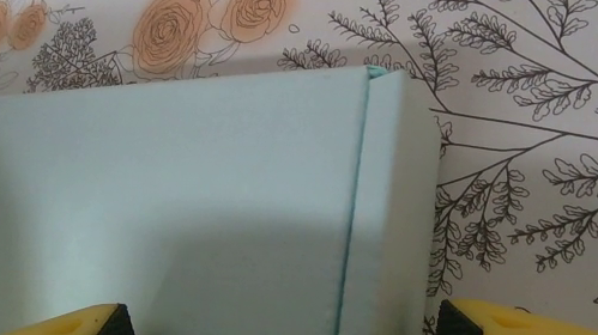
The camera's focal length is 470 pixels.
How far does the paper box at (254, 212) sit to either side of the jaws?
6 mm left
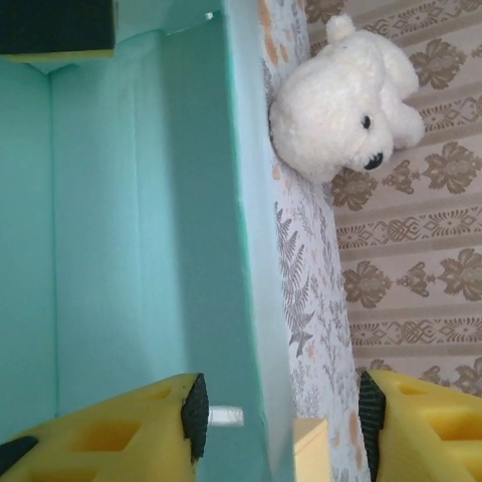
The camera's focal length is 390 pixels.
How far does the white teddy bear at (340, 114) sit to either side of the jaws?
55 mm right
